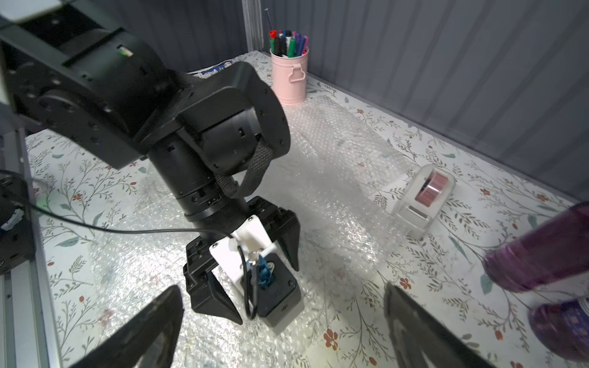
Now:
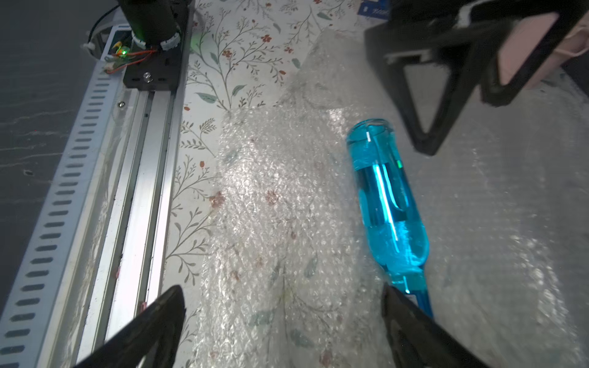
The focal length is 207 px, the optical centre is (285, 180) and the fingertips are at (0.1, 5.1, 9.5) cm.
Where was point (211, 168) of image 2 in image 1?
[92, 295]
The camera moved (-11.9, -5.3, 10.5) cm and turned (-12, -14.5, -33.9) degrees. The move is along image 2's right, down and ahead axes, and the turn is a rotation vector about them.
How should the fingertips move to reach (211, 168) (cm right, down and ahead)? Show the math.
In image 1: (92, 295)
Lens distortion: small
With the camera's turn undone = (92, 295) rotated by (12, 14.5, 33.9) degrees = (163, 146)
Shift in x = 163 − 211 = -48 px
Pixels from centre = 163 − 285 = -122 px
Depth = (focal length × move right − pixels from centre × move ahead) ÷ shift = (207 × (-11.9) − (-122) × 10.5) ÷ (-48) = (-2463.3 − (-1281)) ÷ (-48) = -1182.3 ÷ (-48) = 24.6 cm
Right of the camera = (x − centre x) × depth ÷ focal length = (211 − 285) × 24.6 ÷ 207 = -8.8 cm
Down from the camera = (y − centre y) × depth ÷ focal length = (168 − 180) × 24.6 ÷ 207 = -1.4 cm
Offset = (right, down, depth) − fingertips = (-8.8, -1.4, 24.6) − (0.1, 5.1, 9.5) = (-8.9, -6.5, 15.1) cm
Between the fingers? no
